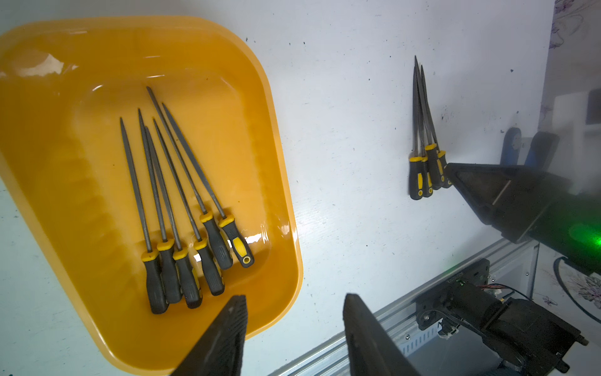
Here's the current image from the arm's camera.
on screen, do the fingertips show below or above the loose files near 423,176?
The fingertips appear below the loose files near 423,176 in the photo.
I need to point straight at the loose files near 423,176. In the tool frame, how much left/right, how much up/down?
It's 19.3 centimetres to the right and 4.5 centimetres down.
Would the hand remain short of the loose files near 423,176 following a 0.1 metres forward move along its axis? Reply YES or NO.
YES
